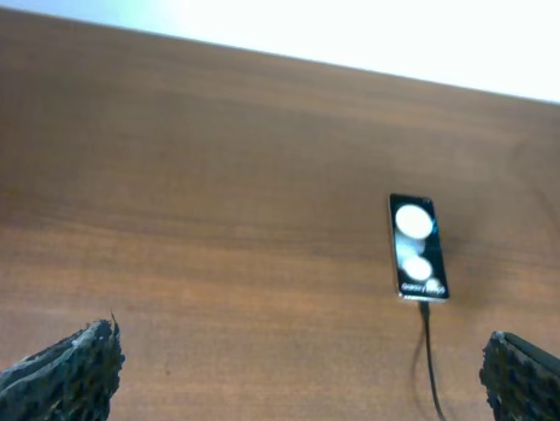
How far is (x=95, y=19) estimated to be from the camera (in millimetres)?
708

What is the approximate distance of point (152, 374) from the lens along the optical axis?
41.5cm

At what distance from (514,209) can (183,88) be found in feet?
1.879

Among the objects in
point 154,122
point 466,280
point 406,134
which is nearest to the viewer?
point 466,280

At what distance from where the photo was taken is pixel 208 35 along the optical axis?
28.36 inches

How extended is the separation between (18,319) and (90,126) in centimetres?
28.2

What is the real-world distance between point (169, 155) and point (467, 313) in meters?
0.464

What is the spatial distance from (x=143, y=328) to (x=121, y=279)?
0.066 metres

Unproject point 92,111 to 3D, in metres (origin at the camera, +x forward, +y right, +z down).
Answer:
(0.600, -0.277, -0.146)

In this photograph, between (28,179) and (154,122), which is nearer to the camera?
(28,179)

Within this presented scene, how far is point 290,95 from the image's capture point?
0.677m

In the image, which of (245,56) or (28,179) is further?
(245,56)

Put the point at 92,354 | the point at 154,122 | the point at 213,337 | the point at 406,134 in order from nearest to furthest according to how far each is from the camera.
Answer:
the point at 92,354 → the point at 213,337 → the point at 154,122 → the point at 406,134

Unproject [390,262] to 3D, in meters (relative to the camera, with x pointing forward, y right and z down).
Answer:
(0.521, 0.151, 0.070)

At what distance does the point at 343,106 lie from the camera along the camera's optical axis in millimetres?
681

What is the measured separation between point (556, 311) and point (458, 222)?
0.587 ft

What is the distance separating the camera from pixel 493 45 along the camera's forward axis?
0.691 metres

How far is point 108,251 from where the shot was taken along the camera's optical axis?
484 mm

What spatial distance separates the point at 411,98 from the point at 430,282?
378 millimetres

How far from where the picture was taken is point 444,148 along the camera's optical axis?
658 mm

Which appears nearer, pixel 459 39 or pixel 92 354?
pixel 92 354

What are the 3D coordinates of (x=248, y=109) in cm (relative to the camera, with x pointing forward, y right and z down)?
(64.6, -5.0, -16.5)

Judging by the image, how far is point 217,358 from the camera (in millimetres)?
430
